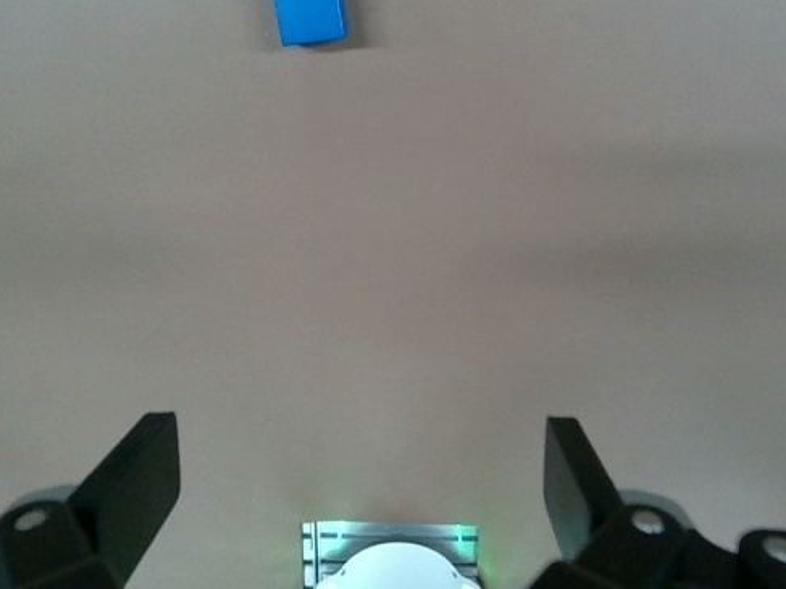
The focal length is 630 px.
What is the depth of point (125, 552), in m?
0.121
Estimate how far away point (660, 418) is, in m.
0.640
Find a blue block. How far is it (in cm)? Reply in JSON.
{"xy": [307, 0], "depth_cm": 47.4}
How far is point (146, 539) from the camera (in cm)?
12.9
